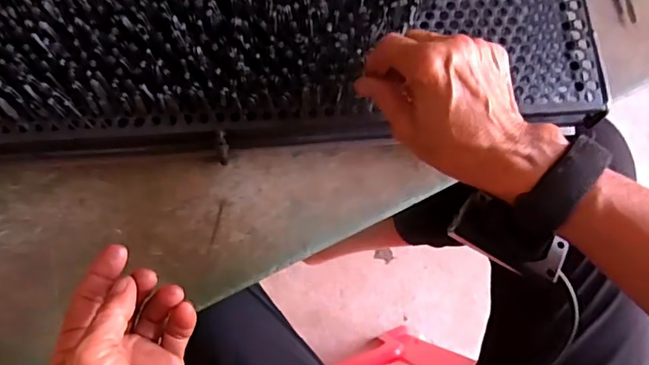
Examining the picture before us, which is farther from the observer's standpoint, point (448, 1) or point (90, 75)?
point (448, 1)

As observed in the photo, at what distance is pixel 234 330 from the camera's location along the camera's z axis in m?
0.46

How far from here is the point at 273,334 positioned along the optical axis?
47.4 centimetres

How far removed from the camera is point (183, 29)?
0.39 m

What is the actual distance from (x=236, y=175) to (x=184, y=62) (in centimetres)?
10.9

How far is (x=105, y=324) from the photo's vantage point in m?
0.28

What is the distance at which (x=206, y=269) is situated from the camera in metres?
0.41

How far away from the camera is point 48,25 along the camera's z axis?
1.251 feet

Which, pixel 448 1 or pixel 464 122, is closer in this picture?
pixel 464 122

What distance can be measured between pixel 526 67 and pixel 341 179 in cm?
16.9

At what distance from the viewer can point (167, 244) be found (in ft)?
1.37

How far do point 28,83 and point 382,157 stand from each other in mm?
282

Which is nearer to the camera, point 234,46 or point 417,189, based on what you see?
point 234,46

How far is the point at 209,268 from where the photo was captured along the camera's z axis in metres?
0.41

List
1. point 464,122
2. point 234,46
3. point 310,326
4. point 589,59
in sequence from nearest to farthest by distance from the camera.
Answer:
point 464,122 → point 234,46 → point 589,59 → point 310,326

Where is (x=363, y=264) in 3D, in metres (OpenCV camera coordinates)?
(0.074, 0.163, 1.010)

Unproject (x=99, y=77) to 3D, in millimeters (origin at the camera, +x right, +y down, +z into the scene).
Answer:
(-162, -75, 370)

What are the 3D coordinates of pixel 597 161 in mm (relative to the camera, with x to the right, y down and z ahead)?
(153, -11, 304)

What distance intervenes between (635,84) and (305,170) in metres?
0.33

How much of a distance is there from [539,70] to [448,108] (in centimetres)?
15.6

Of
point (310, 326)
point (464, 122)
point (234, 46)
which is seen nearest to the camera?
point (464, 122)

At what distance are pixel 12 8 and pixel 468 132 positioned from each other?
340 millimetres

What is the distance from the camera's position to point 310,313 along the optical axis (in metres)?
0.98
